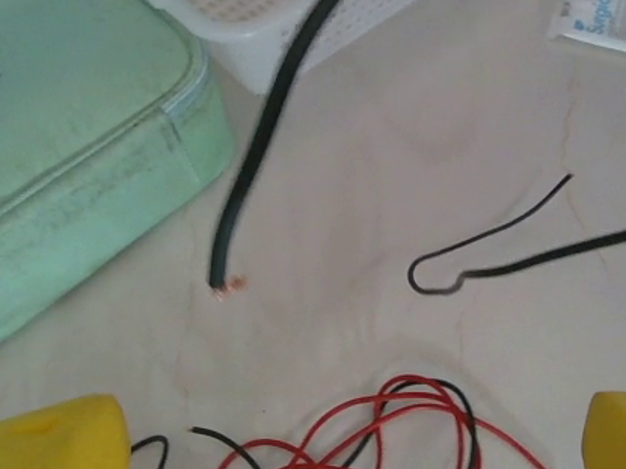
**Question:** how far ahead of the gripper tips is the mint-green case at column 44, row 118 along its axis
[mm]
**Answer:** Close to 245 mm.

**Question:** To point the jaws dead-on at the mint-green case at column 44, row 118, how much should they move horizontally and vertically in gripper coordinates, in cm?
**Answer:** Move 17 cm left and 3 cm down.

